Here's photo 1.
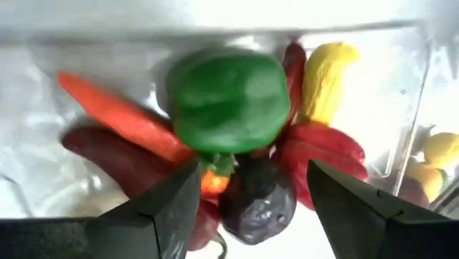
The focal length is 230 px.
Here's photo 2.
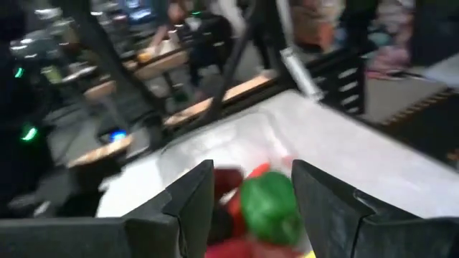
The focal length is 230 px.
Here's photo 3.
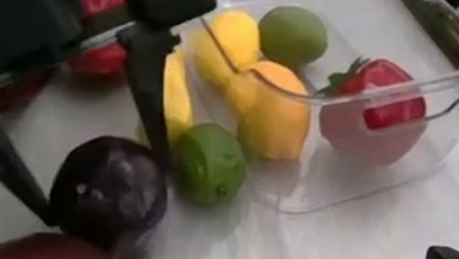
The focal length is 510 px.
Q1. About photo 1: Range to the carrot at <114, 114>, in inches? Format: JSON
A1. {"answer_in": 6.4}

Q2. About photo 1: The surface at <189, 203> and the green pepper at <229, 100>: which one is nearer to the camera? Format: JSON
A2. {"answer": "surface at <189, 203>"}

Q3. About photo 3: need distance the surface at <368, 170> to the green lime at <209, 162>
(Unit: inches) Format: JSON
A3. {"answer_in": 4.1}

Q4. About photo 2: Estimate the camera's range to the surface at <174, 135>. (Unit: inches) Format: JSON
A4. {"answer_in": 22.6}

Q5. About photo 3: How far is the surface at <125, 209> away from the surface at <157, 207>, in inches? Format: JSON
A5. {"answer_in": 0.7}

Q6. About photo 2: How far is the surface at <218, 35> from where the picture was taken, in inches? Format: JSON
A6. {"answer_in": 64.1}

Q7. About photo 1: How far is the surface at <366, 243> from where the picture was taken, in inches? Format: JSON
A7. {"answer_in": 2.6}

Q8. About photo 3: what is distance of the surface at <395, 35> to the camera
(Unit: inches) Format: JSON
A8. {"answer_in": 19.2}

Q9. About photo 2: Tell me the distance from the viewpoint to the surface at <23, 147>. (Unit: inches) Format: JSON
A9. {"answer_in": 7.7}

